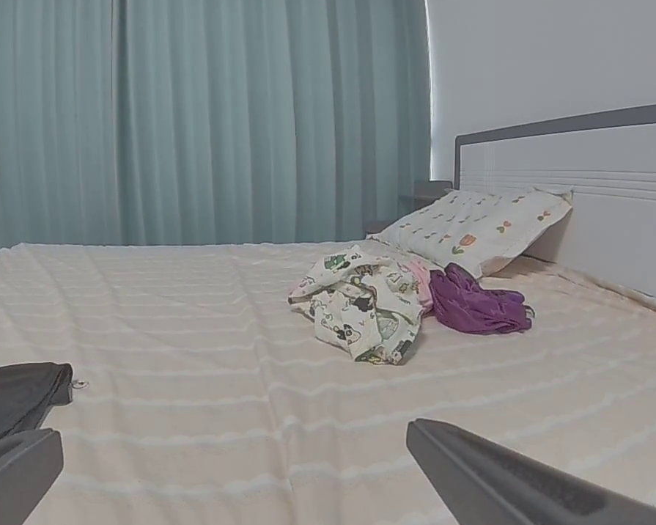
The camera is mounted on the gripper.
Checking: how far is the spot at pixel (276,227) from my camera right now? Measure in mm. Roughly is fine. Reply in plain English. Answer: Roughly 1913 mm from the viewpoint.
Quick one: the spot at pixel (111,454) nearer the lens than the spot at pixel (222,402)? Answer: Yes.
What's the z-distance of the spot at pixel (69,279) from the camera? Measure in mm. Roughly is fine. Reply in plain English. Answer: About 890 mm.
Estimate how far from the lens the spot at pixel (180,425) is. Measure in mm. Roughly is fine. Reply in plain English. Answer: Depth: 393 mm.
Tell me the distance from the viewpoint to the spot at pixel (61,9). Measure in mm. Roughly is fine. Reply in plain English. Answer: About 1421 mm.
